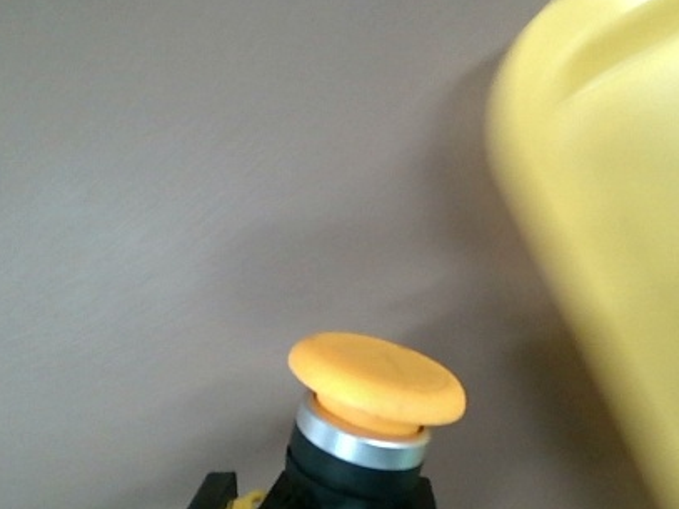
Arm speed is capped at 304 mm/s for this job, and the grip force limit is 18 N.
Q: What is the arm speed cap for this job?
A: The arm speed is capped at 304 mm/s.
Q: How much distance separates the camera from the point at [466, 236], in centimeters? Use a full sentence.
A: Looking through the camera, the point at [466, 236] is about 20.3 centimeters away.
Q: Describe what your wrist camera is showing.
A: A rounded orange cap with a silver ring on a black base stands in front of a plain grey surface, with a large, blurry yellow plastic object along the right side.
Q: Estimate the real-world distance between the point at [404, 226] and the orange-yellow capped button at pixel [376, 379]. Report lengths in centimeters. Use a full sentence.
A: The real-world distance between the point at [404, 226] and the orange-yellow capped button at pixel [376, 379] is approximately 7.8 centimeters.
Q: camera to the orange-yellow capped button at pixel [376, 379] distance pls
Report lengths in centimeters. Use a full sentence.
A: The distance from the camera to the orange-yellow capped button at pixel [376, 379] is 13.6 centimeters.
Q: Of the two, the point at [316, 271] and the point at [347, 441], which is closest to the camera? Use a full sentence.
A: Measured from the camera, the closer of the point at [316, 271] and the point at [347, 441] is the point at [347, 441].
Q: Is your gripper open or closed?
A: I can't tell, because no gripper fingers or jaws can be clearly made out in this view.
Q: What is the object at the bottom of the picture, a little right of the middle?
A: An orange mushroom-shaped button or knob
